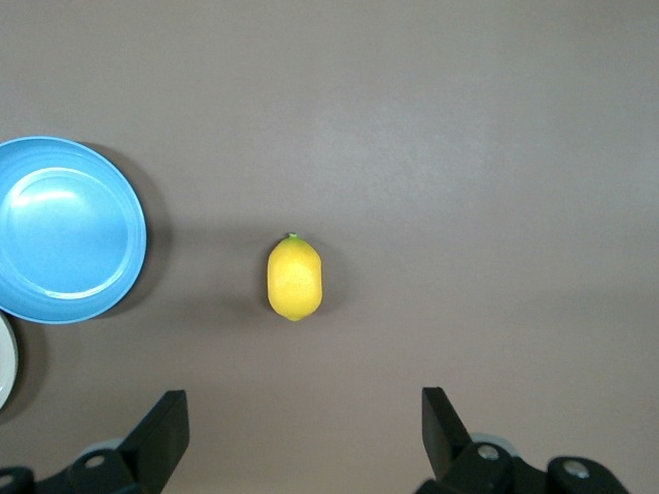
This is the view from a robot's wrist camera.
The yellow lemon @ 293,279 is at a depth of 40.4 centimetres.
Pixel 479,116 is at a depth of 44.5 centimetres.
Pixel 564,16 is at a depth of 43.5 centimetres.
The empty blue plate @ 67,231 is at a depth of 43.1 centimetres.
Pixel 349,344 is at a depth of 47.3 centimetres.
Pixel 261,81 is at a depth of 42.9 centimetres.
